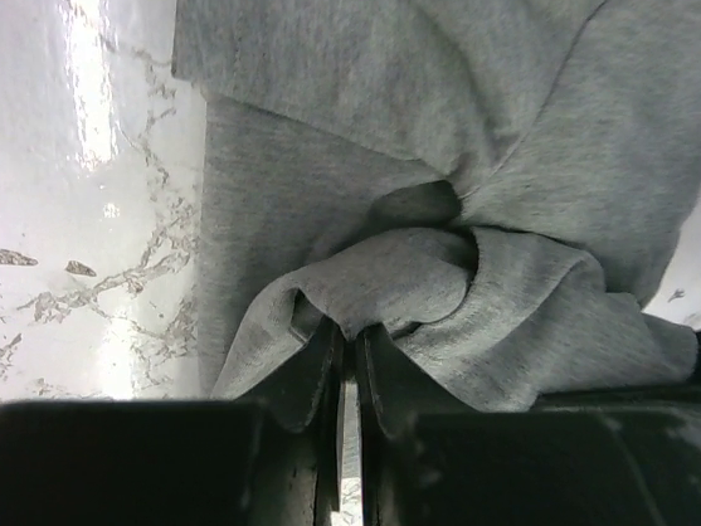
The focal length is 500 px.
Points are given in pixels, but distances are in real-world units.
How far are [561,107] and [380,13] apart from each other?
61 mm

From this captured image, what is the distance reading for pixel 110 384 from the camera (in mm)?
202

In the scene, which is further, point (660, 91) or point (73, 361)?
point (73, 361)

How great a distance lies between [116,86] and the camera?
0.133 meters

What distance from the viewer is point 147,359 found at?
198mm

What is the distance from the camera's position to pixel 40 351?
184 mm

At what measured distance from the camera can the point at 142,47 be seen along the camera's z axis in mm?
129

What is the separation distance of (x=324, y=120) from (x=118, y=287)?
9.5 cm

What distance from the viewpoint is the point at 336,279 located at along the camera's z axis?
0.456ft

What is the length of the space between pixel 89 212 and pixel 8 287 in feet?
0.138

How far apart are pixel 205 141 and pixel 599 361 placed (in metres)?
0.144

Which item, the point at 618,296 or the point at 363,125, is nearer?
the point at 363,125

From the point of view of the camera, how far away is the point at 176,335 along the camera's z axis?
193 mm

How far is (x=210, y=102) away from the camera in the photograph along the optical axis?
0.463ft

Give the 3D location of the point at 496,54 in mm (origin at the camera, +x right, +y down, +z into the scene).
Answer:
(40, -57, 133)

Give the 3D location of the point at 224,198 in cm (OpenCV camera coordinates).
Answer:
(-3.9, -2.0, 15.3)

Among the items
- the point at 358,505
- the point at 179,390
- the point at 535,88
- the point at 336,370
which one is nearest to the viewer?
the point at 336,370

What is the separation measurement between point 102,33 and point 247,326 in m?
0.094

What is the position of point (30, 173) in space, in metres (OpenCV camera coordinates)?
(-0.093, -0.026, 0.143)

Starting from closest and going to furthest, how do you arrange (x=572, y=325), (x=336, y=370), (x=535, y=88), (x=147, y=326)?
(x=336, y=370) < (x=535, y=88) < (x=572, y=325) < (x=147, y=326)

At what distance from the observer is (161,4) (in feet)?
0.407

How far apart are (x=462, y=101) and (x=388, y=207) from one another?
4.1 cm

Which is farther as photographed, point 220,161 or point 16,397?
point 16,397
